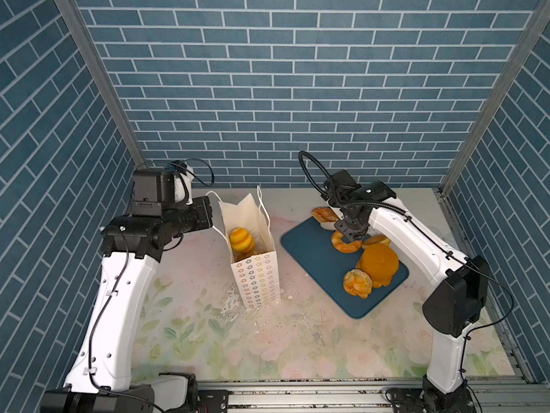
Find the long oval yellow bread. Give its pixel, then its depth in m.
(242, 243), 0.899 m
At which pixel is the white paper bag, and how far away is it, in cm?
(253, 257), 72.6 cm
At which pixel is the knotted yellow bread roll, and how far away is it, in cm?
(357, 282), 89.3 cm
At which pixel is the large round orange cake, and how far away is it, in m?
(380, 261), 0.923 m
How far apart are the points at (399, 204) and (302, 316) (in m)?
0.481
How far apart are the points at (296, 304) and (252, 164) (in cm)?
56.8
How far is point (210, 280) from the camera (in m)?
0.987
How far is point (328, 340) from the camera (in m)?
0.863
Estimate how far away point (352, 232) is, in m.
0.785
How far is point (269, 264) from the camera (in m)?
0.761
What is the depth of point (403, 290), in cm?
96.0
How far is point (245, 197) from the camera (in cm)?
84.6
